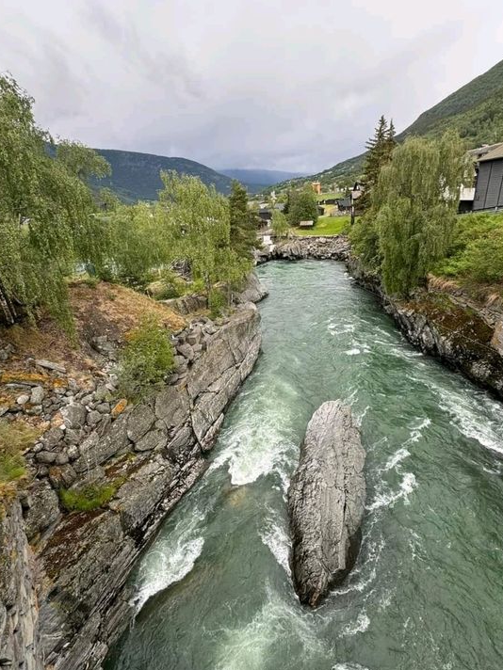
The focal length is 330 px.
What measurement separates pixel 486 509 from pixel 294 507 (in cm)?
709

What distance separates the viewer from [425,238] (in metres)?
24.6

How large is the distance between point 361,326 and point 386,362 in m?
6.64

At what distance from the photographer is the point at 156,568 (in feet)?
34.1

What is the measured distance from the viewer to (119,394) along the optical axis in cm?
1271

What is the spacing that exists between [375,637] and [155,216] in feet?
83.0

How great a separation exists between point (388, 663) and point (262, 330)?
21.7 metres

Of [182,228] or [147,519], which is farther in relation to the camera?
[182,228]

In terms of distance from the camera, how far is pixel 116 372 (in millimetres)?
13568

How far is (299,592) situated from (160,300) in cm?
1681

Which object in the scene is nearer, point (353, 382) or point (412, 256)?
point (353, 382)

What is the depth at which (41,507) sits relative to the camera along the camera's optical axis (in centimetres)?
901

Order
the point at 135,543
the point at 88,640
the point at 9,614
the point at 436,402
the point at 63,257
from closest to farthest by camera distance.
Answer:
1. the point at 9,614
2. the point at 88,640
3. the point at 135,543
4. the point at 63,257
5. the point at 436,402

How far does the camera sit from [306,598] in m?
9.09

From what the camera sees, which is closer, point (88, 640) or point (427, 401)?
point (88, 640)

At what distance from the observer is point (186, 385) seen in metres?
15.0

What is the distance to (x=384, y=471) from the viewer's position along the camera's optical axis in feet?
43.4

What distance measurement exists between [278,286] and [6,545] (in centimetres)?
3698

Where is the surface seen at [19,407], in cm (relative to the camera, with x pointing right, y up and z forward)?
(-732, -234, 1050)

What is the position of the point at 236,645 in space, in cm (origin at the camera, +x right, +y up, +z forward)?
(-39, -837, 839)

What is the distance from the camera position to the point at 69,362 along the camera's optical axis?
13.1 m

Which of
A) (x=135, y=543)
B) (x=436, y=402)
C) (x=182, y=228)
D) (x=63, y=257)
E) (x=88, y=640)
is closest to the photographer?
(x=88, y=640)

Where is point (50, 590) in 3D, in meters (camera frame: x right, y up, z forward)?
(-5.01, -6.39, 7.98)
